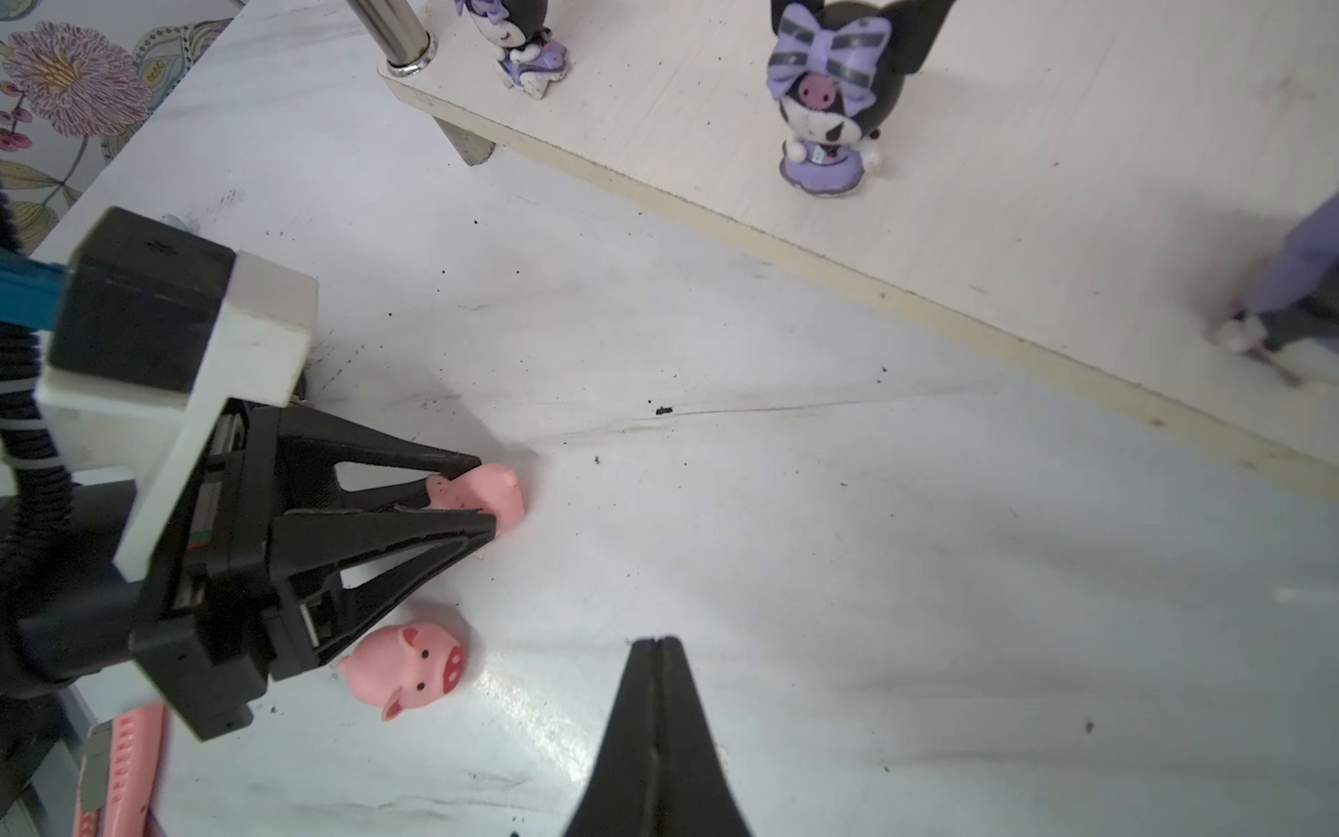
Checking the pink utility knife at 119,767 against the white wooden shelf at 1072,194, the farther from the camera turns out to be the pink utility knife.
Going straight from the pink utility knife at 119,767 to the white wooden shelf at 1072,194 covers 45.8 cm.
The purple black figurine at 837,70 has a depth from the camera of 12.5 cm.
